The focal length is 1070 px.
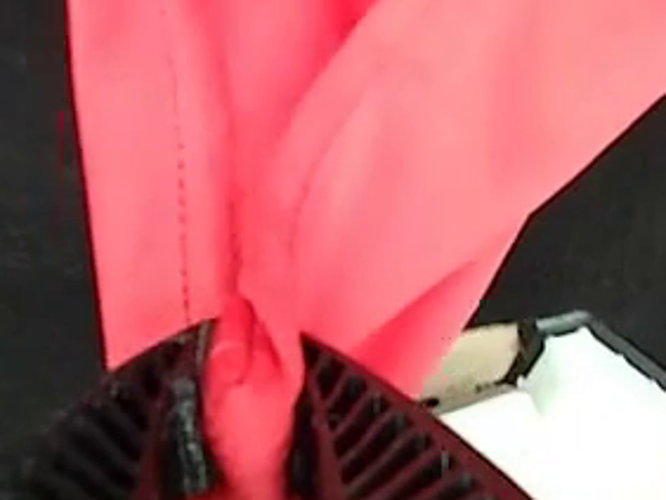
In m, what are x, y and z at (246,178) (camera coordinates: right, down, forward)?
(-0.014, -0.011, 0.169)

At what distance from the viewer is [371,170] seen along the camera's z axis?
0.568 feet

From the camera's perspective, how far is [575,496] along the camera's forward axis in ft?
0.864

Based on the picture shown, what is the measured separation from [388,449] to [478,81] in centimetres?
7.9

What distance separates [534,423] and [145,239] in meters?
0.121

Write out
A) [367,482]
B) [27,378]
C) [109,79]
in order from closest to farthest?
[367,482] → [109,79] → [27,378]

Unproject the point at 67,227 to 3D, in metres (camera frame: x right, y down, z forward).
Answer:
(-0.049, -0.004, 0.200)

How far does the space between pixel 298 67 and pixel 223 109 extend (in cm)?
1.4

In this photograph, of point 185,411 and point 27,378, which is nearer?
point 185,411

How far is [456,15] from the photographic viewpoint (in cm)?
16.9

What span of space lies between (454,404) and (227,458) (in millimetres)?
131

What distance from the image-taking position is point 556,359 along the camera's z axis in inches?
9.71

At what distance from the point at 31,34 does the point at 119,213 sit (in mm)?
32

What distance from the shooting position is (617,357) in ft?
0.824

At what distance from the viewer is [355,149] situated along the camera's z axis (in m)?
0.171

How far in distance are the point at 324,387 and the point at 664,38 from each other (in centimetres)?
9.0

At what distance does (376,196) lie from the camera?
0.175 meters

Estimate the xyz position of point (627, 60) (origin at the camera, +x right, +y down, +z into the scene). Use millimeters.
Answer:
(49, -32, 179)

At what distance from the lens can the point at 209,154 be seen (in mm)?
165

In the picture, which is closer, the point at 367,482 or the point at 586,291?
the point at 367,482

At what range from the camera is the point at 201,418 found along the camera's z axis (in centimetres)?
12.9

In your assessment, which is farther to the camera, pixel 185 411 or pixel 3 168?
pixel 3 168

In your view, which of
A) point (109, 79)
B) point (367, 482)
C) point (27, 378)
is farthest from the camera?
point (27, 378)
